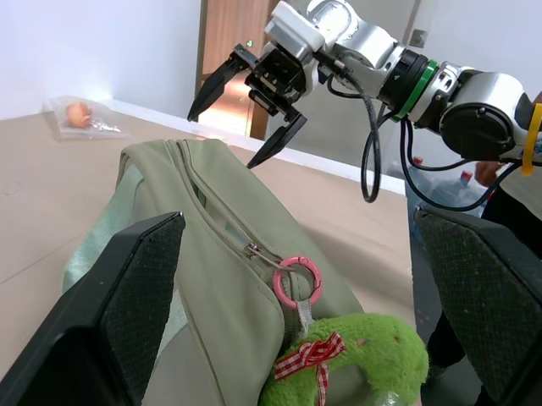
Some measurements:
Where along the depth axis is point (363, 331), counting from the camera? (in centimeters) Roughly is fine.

Close to 15 centimeters.

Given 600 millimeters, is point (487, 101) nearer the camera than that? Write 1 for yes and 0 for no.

1

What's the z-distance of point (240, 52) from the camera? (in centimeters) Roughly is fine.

About 32 centimeters.

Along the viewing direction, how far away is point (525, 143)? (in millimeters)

Depth: 286 millimeters.

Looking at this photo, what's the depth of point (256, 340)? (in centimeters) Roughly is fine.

It's roughly 15 centimeters from the lens.

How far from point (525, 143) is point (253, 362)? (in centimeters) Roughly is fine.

About 29 centimeters.

